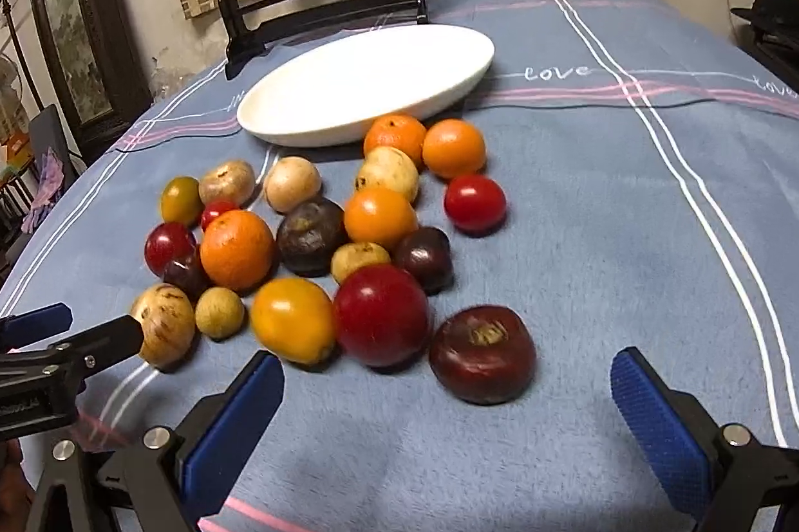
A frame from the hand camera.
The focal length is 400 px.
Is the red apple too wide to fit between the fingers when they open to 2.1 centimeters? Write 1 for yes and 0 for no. 1
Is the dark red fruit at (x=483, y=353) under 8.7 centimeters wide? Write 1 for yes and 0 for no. 1
